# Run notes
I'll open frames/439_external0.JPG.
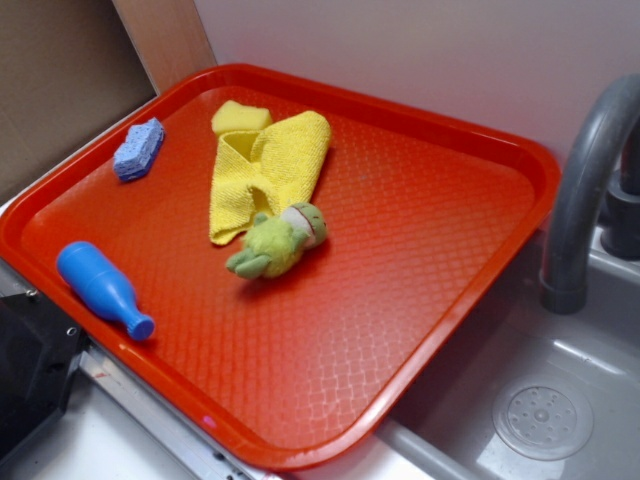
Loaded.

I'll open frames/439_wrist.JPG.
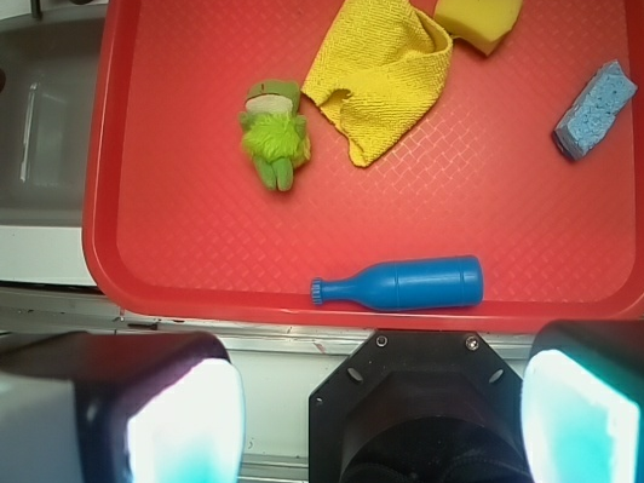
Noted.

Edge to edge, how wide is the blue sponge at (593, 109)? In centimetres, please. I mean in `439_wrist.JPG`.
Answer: Best guess: 3 centimetres.
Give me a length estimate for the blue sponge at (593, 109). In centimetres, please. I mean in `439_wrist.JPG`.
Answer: It's about 7 centimetres long.
